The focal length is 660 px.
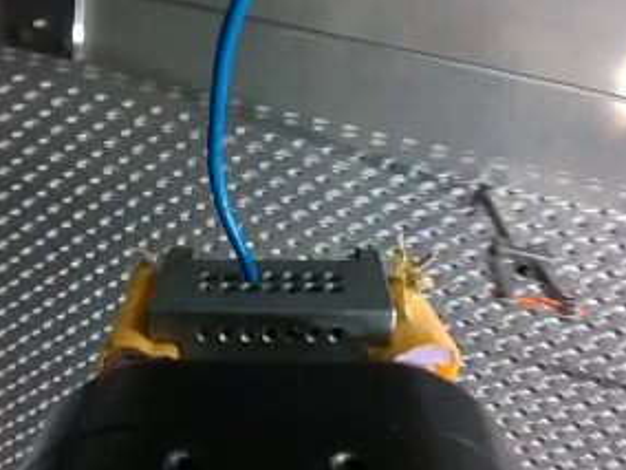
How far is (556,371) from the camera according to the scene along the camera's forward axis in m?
0.51

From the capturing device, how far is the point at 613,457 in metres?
0.53

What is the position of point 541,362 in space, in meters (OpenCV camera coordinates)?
(0.171, 0.097, 0.509)

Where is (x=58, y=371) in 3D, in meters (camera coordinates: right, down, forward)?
(-0.225, 0.121, 0.571)

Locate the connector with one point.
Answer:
[267, 296]

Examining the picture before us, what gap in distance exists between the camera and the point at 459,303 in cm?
50.0

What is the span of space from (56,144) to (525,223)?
35.1 centimetres

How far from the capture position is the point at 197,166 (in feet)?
1.62

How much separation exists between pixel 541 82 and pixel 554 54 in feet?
0.06

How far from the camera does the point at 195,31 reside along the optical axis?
461 millimetres

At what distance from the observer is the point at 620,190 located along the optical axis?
461 mm

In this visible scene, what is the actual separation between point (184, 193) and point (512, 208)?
23.9cm

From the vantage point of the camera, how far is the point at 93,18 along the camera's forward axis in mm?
466

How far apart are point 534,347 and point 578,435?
0.276 ft

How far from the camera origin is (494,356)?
1.679 feet
